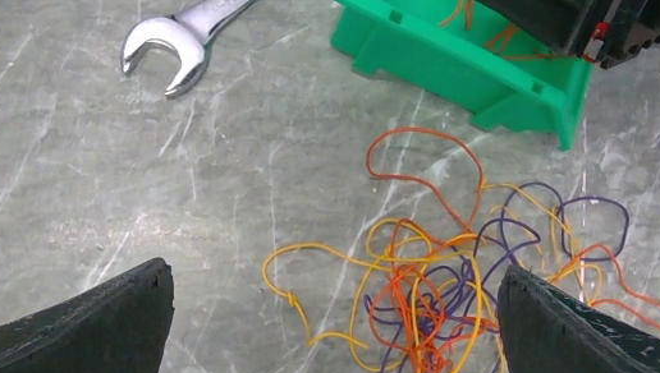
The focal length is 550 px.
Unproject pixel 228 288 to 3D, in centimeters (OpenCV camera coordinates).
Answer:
(-6.1, 6.1, 33.3)

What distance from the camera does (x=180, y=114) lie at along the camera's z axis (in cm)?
34.4

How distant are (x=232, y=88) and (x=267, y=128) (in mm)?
33

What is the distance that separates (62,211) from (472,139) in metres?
0.262

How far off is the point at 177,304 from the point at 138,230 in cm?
4.9

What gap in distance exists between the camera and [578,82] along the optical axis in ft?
1.162

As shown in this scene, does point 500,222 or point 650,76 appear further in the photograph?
point 650,76

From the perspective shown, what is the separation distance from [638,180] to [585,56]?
0.175 m

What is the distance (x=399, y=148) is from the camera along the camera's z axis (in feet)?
1.205

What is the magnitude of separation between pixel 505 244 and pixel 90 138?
0.271 m

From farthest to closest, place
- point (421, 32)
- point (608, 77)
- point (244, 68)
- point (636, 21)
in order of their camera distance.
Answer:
point (608, 77) > point (244, 68) > point (421, 32) > point (636, 21)

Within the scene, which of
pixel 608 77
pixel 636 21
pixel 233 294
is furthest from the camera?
pixel 608 77

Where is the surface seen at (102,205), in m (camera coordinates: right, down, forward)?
(-0.132, 0.011, 0.328)

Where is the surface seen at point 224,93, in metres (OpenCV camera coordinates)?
(-0.065, -0.058, 0.351)

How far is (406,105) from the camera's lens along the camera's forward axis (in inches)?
14.68

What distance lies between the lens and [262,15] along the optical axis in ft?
1.195

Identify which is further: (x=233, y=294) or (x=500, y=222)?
(x=500, y=222)

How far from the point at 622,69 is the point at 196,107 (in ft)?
1.028

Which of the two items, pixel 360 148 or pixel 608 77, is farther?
pixel 608 77

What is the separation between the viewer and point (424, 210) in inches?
14.31

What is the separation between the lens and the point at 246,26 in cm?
36.1

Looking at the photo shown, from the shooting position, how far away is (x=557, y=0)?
28.1 centimetres

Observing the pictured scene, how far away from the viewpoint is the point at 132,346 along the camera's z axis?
0.122 m
